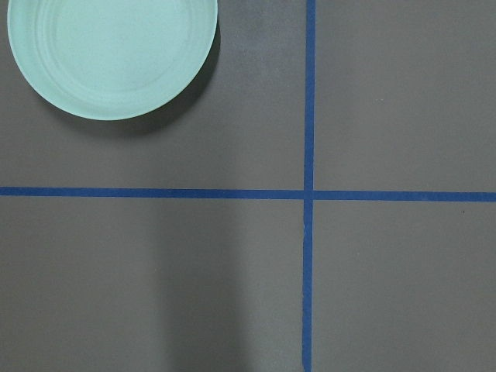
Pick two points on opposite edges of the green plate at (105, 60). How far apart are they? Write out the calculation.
True size ≈ 20.4 cm
Edges: (15, 60), (204, 60)
Apparent size = 204 - 15 = 189 px
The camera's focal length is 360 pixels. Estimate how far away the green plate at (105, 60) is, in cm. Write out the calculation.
Distance from the camera = focal length × true size / apparent size = 360 × 20.4 / 189 = 38.9 cm
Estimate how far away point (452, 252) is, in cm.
38.2
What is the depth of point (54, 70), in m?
0.397
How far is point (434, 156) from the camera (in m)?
0.384
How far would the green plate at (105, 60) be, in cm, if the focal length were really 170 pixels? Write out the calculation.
Distance from the camera = focal length × true size / apparent size = 170 × 20.4 / 189 = 18.3 cm
